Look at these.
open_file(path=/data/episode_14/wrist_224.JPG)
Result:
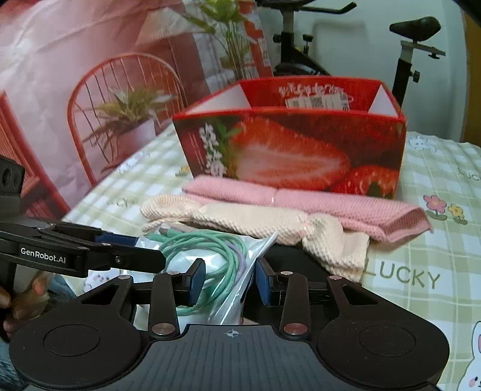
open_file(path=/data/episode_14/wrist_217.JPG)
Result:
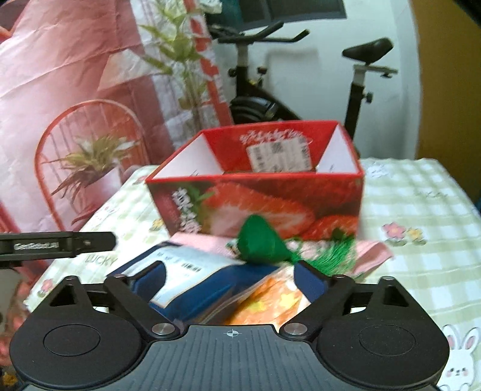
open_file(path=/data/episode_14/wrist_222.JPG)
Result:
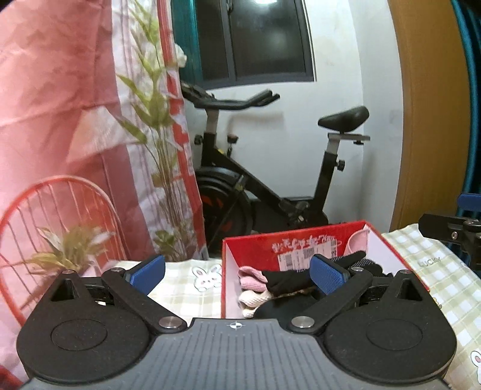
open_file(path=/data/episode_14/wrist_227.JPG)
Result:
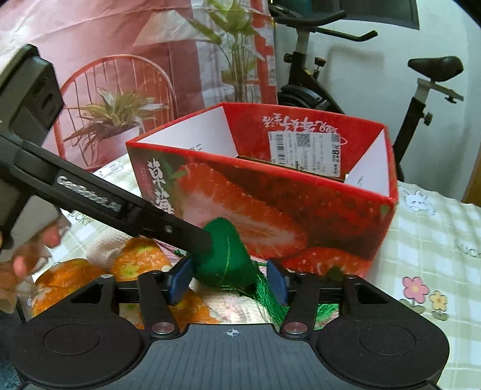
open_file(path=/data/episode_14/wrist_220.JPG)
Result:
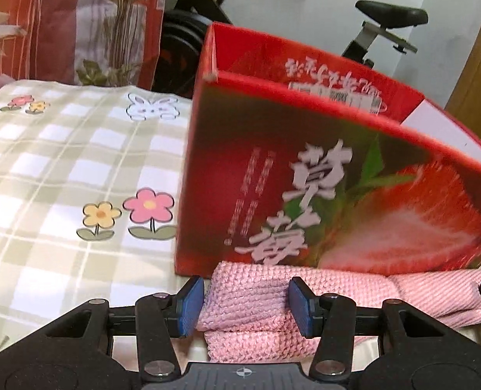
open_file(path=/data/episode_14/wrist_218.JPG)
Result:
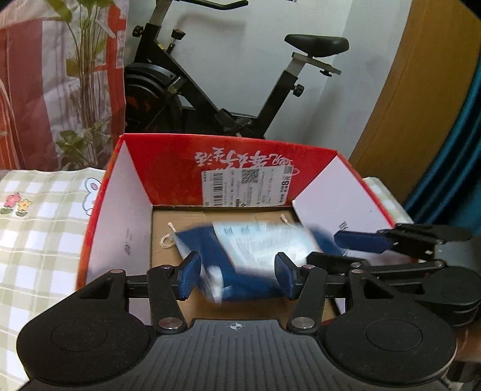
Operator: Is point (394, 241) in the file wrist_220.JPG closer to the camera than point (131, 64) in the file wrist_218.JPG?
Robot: yes
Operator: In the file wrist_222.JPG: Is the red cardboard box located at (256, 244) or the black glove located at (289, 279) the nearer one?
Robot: the black glove
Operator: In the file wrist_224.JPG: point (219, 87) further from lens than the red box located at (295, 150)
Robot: yes
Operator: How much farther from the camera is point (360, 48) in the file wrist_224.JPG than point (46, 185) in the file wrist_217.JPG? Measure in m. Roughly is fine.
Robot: 0.33m
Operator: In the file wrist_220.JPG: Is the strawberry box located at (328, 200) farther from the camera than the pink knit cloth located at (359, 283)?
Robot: no
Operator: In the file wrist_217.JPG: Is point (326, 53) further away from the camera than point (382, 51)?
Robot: yes
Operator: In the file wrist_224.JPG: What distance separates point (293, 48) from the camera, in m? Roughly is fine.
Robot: 0.86m
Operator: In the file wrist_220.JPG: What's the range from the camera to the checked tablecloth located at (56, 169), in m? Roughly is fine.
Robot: 0.23m
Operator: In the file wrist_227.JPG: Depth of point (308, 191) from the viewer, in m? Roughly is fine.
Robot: 0.15m
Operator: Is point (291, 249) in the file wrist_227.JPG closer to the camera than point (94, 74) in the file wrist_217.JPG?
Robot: yes
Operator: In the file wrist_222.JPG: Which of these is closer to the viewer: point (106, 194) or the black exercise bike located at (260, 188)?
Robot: point (106, 194)
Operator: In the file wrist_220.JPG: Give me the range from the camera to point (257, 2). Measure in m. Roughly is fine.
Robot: 1.02m
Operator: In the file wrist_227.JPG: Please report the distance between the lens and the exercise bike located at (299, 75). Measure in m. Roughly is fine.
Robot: 0.89m
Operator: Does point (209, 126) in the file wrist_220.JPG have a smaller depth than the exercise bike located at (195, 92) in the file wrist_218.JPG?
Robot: yes
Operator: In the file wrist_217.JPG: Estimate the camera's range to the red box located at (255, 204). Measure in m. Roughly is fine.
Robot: 0.29m
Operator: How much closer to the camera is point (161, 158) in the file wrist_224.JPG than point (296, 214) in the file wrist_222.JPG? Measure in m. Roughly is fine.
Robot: 0.38m
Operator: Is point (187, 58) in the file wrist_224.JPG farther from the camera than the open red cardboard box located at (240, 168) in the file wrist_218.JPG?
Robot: yes
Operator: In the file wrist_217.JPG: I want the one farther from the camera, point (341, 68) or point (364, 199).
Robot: point (341, 68)
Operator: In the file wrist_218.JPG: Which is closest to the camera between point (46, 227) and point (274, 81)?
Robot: point (46, 227)
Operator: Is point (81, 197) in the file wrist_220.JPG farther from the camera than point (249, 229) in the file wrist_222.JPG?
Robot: no
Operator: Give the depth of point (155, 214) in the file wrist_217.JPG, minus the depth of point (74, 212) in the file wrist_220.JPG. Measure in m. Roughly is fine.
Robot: 0.29m
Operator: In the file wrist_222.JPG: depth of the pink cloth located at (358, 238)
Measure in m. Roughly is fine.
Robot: 0.43m
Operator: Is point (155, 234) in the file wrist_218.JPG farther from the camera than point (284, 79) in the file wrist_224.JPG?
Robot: no
